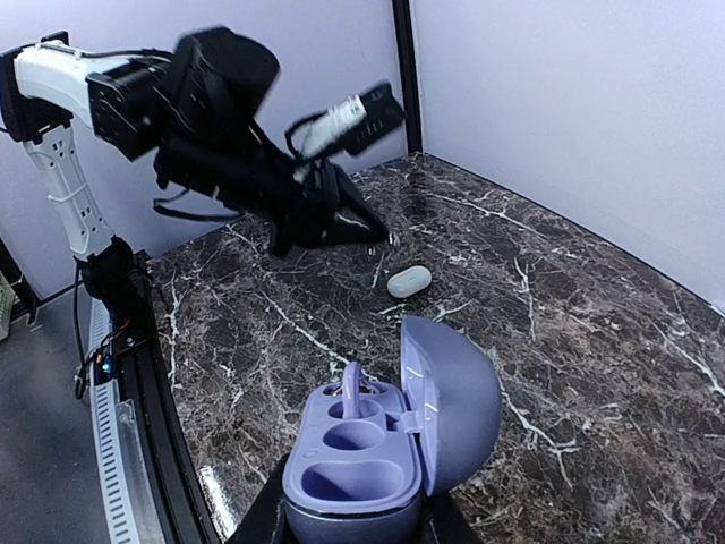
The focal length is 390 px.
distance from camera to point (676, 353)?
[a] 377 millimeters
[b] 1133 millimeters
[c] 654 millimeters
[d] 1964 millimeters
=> [a] 377 millimeters
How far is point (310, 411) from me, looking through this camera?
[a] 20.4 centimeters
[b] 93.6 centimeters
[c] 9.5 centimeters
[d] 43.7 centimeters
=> [c] 9.5 centimeters
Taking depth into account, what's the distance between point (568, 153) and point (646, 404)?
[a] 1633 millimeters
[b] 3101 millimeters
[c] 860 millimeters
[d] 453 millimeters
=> [d] 453 millimeters
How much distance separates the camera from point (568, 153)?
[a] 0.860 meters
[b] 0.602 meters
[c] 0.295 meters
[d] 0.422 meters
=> [b] 0.602 meters
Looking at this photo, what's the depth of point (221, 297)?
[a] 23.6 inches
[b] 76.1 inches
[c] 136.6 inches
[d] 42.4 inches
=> [a] 23.6 inches
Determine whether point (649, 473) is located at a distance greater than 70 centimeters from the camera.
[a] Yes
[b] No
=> [b] No
